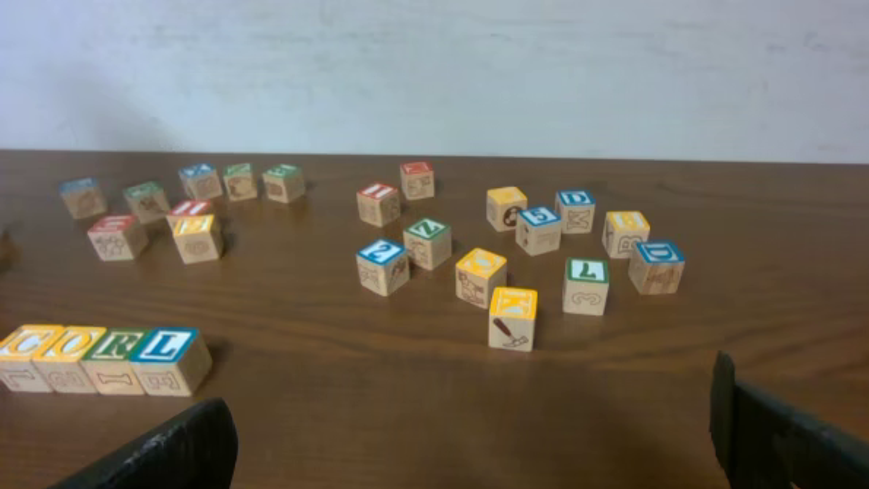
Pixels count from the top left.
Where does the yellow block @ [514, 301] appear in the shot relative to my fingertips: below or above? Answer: Above.
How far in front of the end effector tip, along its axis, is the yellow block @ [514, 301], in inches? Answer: Around 8.1in.
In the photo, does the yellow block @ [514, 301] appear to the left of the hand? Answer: No.
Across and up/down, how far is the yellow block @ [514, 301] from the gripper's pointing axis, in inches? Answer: Right 1.3in and down 3.4in.
